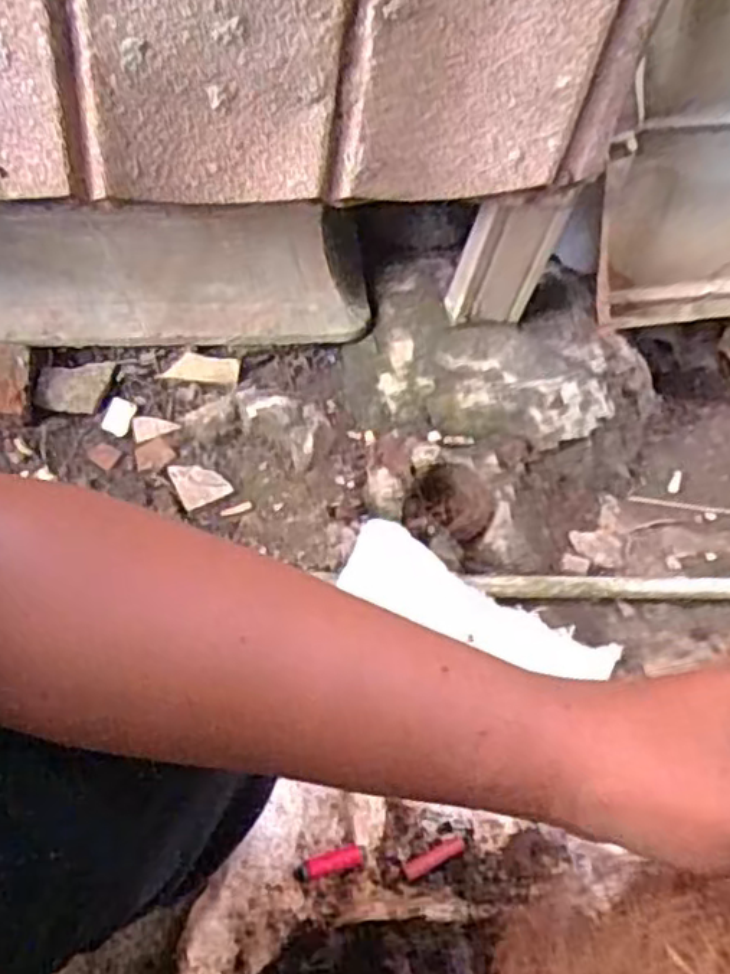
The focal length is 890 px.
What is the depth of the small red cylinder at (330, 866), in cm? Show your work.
Edge pixels: (295, 876), (365, 852)
Physical span: about 6.1 cm
Span in the image = sqrt((365 - 295)^2 + (876 - 852)^2) = 74 px
Depth = focal length * physical span / span in the image = 890 * 6.1 / 74 = 73.4 cm
